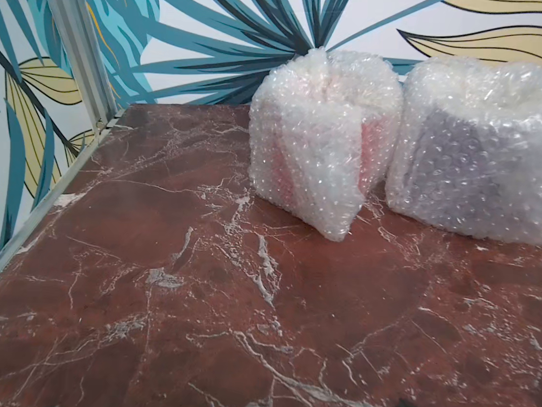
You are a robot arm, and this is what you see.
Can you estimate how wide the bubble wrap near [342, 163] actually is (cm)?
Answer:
11.9
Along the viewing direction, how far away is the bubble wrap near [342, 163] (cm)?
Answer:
19.9
